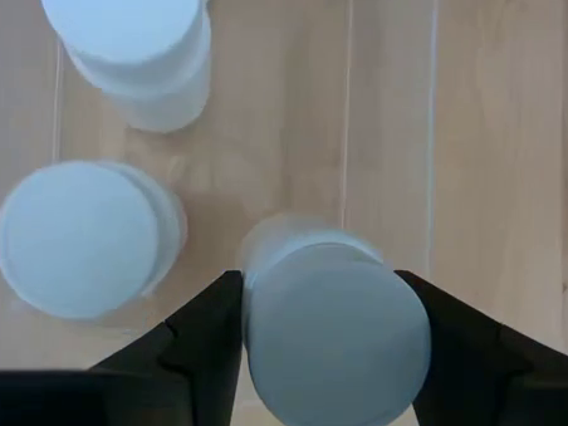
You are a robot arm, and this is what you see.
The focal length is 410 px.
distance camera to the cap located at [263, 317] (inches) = 2.9
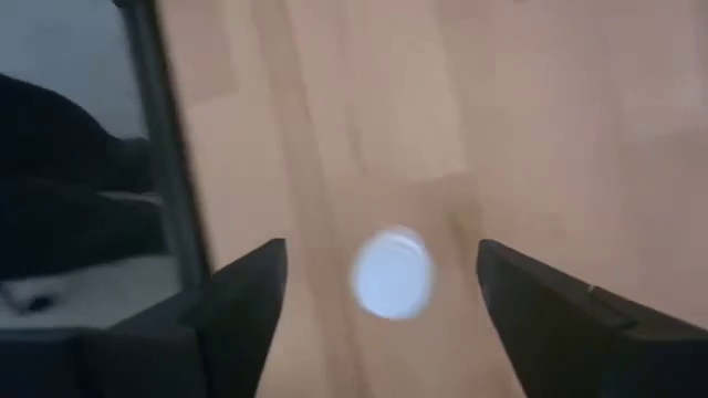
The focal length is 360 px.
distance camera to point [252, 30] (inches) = 10.4
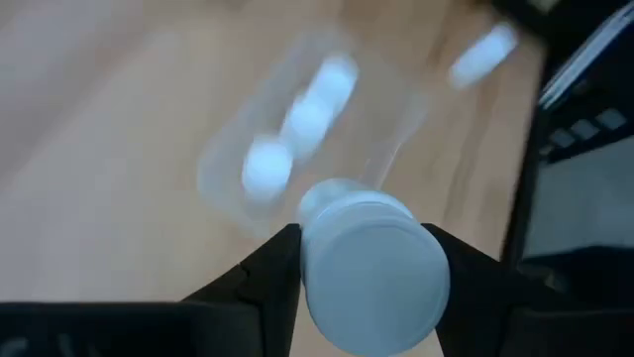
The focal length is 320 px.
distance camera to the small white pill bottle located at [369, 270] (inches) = 3.0
